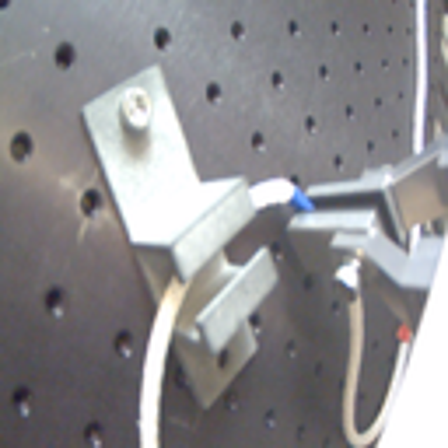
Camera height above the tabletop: 10.8 centimeters
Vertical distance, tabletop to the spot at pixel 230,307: 2.8 centimeters
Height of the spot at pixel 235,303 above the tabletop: 2.8 centimeters
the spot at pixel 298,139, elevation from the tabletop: 0.0 centimeters
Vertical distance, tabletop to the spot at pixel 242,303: 2.8 centimeters
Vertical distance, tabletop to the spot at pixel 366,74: 0.0 centimeters
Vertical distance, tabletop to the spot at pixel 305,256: 1.9 centimeters
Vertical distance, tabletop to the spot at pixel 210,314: 2.8 centimeters
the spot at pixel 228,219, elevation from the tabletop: 2.8 centimeters
